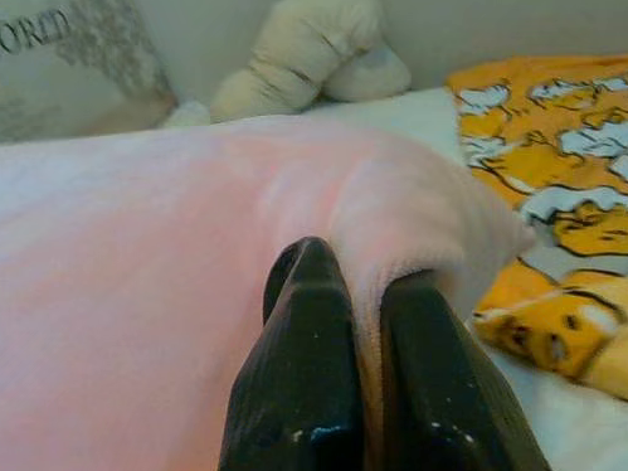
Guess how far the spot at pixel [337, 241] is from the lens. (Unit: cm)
9.1 cm
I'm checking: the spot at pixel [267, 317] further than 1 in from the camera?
Yes
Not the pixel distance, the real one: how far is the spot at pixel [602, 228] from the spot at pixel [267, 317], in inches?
21.7 in
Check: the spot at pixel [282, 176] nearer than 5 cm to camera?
No
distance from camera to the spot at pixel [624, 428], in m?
0.336 m
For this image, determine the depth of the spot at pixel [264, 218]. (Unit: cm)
12.2 cm
